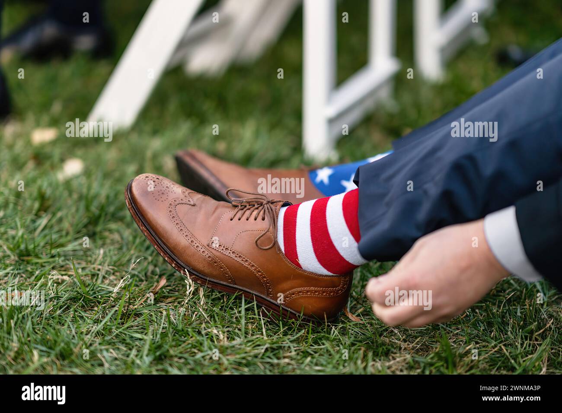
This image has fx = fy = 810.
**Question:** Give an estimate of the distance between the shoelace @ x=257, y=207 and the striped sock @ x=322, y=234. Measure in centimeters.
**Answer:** Looks like 10.0 centimeters.

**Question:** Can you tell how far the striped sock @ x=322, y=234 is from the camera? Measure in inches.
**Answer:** Estimated at 36.4 inches.

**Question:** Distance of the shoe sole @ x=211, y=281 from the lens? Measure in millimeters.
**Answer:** 985 millimeters from the camera.

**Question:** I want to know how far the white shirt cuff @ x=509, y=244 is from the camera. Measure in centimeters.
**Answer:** Depth: 78.9 centimeters.

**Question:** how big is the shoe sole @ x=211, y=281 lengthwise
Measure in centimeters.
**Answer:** 29.1 centimeters or so.

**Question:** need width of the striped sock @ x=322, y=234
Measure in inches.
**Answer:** About 3.5 inches.

